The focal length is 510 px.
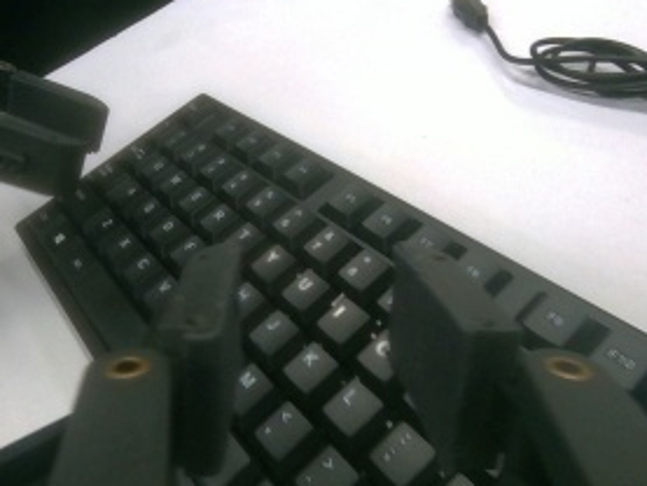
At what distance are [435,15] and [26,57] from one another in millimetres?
355

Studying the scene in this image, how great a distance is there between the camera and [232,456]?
0.478 feet

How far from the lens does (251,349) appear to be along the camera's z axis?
0.559ft

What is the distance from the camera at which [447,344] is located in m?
0.077

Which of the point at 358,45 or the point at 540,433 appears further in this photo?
the point at 358,45

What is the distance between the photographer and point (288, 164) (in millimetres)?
227

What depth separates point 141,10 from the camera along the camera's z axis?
48.1 centimetres

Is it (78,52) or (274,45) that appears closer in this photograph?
(274,45)

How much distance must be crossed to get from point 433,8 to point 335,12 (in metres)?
0.068

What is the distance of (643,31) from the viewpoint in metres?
0.279

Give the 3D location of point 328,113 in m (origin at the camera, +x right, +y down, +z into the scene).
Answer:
(0.002, -0.072, 0.285)

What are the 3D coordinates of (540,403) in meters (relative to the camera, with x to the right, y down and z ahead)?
(0.026, 0.019, 0.064)

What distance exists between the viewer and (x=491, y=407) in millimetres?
75

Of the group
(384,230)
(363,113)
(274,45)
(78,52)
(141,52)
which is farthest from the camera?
(78,52)

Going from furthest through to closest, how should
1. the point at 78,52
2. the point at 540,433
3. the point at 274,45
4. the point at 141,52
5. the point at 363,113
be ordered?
the point at 78,52, the point at 141,52, the point at 274,45, the point at 363,113, the point at 540,433

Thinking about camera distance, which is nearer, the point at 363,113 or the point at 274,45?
the point at 363,113

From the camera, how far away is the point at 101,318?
19.1 centimetres

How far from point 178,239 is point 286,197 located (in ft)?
0.160

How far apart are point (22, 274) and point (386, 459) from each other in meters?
0.204

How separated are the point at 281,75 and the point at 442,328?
0.274 metres

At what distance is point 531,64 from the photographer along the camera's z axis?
268mm

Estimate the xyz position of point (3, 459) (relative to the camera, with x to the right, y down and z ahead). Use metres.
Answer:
(-0.039, 0.026, 0.057)

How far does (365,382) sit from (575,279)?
8.8cm
